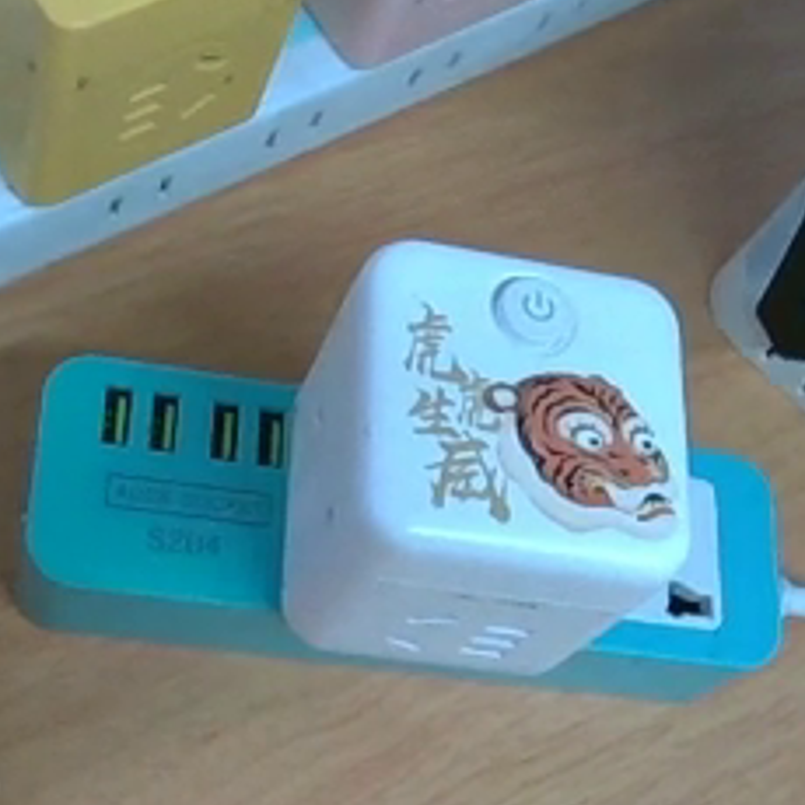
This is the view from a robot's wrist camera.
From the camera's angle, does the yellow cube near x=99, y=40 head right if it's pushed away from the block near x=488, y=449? no
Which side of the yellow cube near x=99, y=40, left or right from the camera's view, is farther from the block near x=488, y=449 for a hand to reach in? left
